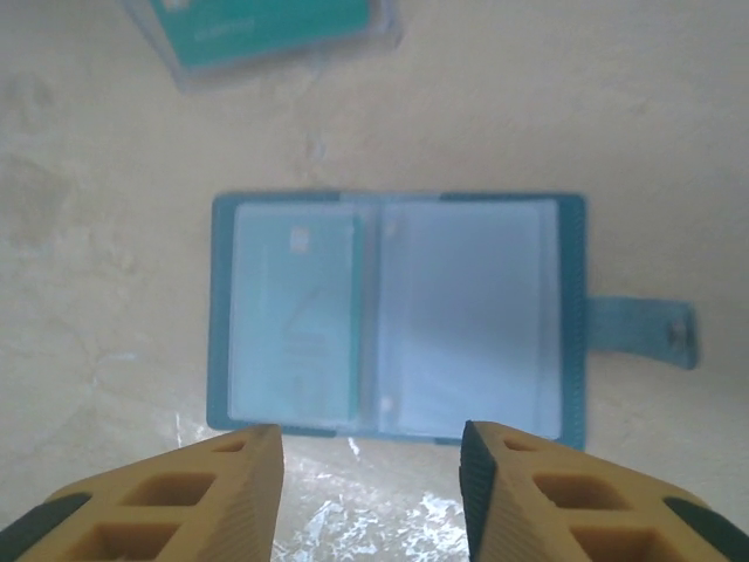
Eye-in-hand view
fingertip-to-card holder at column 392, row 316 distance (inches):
4
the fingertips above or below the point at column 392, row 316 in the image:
below
